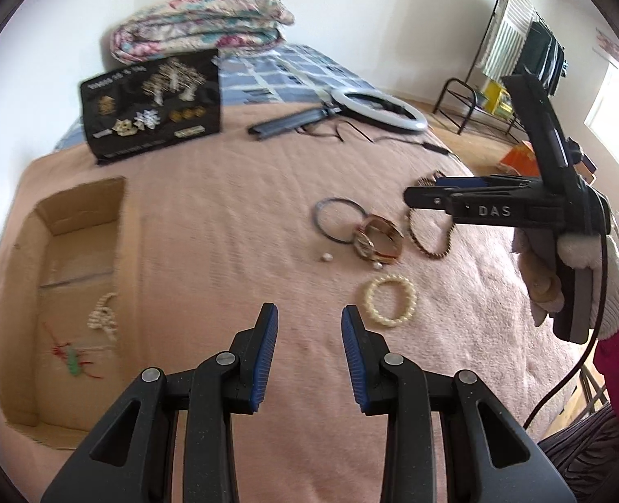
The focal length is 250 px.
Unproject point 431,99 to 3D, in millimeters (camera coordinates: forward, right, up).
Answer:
(1734, 1083, 1343)

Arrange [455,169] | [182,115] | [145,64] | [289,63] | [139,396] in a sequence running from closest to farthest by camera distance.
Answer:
[139,396], [145,64], [182,115], [455,169], [289,63]

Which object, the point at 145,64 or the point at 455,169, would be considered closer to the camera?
the point at 145,64

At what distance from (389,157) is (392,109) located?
0.885ft

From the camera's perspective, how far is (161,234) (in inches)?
9.78

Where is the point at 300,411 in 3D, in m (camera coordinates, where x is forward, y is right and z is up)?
(0.177, -0.007, -0.131)

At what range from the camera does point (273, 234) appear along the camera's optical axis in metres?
0.274

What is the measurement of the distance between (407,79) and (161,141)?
1.966m

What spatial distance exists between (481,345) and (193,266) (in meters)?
0.337

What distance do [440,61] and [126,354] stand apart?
238.7 cm

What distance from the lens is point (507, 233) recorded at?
364mm

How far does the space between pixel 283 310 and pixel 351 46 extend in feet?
5.769

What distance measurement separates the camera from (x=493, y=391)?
0.199 metres

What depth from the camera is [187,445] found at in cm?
3.8

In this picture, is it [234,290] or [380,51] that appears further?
[380,51]

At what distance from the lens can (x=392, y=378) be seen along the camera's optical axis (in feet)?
0.223

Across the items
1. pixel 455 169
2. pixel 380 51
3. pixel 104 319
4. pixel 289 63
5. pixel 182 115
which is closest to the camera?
pixel 104 319

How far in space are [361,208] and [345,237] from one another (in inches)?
2.21

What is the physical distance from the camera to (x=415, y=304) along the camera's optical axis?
0.827 ft

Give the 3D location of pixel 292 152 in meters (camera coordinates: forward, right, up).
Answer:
(0.372, -0.026, 0.154)

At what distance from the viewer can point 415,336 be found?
0.230 metres

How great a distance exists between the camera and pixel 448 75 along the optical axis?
1523 millimetres

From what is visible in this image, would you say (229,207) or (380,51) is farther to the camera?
(380,51)
